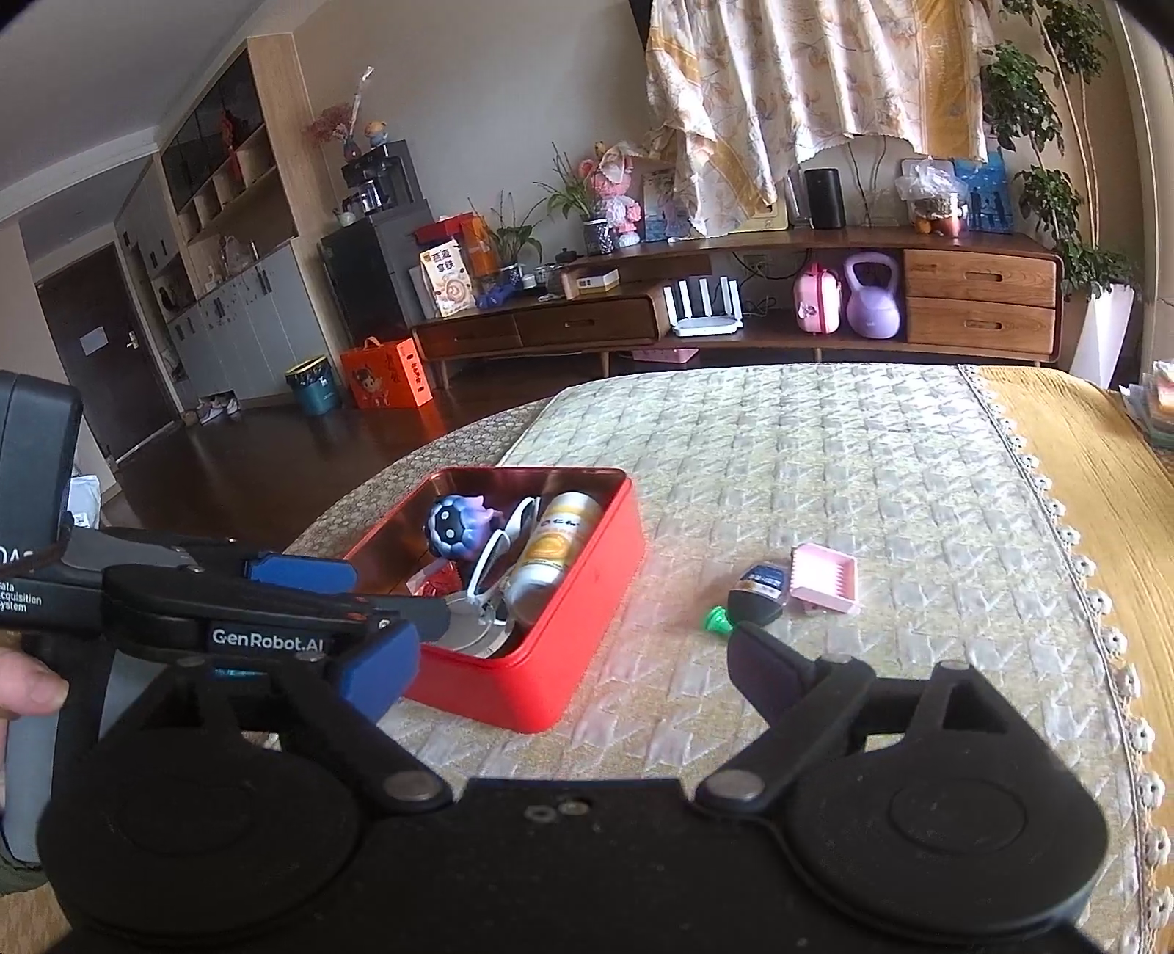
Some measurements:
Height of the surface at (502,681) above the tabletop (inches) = 2
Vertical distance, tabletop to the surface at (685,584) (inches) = 0
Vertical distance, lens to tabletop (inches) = 10
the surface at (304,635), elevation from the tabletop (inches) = 6
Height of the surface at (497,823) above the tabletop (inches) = 8
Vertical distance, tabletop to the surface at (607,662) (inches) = 0
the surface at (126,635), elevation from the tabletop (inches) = 7
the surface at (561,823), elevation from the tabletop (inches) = 8
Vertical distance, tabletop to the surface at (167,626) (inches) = 7
